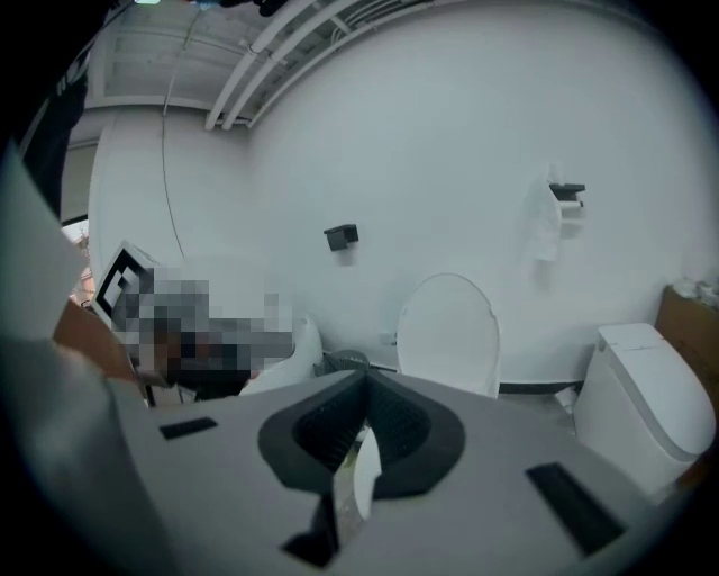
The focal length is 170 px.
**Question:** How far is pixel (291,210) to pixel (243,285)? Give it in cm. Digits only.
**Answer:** 84

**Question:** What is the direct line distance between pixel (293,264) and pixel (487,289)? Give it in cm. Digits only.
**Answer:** 140

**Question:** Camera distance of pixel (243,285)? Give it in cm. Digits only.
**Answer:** 141

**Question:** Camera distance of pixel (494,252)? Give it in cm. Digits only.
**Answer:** 66

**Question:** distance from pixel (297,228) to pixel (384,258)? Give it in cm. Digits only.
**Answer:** 78

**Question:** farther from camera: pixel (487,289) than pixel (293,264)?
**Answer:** no

